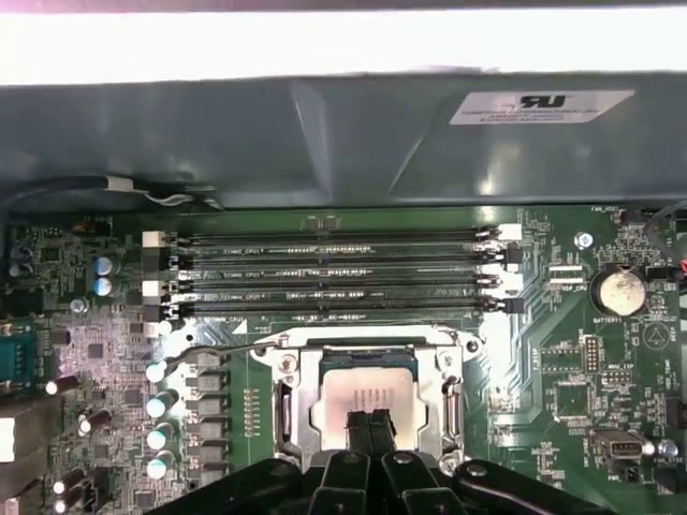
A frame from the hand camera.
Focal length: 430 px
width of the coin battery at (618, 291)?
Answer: 0.024 m
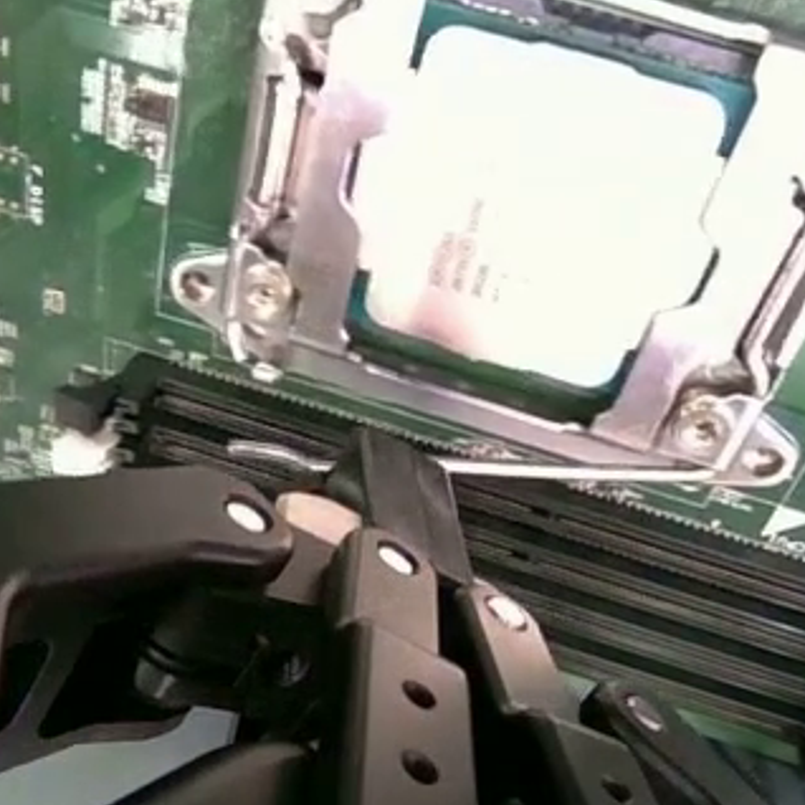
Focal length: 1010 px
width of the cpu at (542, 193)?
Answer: 0.048 m
